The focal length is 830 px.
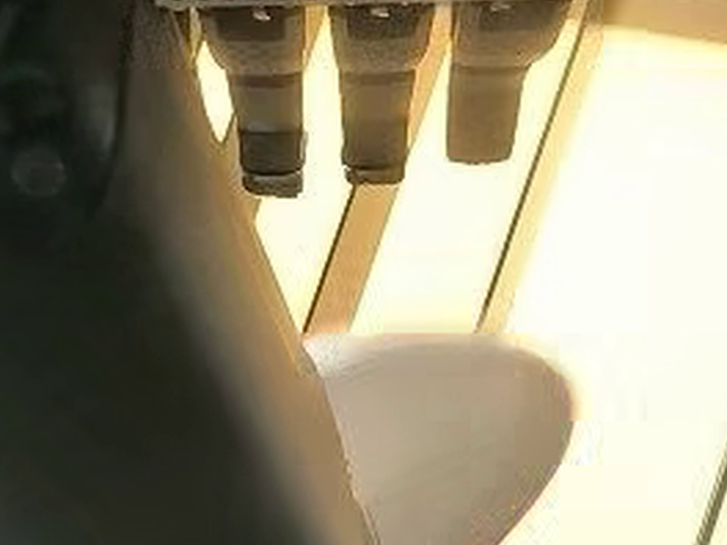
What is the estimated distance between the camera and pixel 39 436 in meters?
0.062

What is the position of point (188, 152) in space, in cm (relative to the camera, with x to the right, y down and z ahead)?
(-1.3, -0.9, 6.2)

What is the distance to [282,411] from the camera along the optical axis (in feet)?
0.239

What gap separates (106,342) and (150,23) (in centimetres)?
2.3

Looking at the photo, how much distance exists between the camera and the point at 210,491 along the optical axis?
69mm

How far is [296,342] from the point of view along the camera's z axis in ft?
0.259

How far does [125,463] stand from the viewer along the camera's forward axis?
6.5 cm

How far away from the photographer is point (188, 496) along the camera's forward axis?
0.225 feet

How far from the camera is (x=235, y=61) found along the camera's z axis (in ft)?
0.390

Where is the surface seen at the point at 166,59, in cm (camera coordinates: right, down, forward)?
(-1.5, -1.6, 6.2)

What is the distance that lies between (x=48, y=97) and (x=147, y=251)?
0.013m

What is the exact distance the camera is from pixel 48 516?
6.6cm

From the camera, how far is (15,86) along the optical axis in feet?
0.165

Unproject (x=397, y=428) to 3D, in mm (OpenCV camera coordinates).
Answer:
(9, 42, 222)
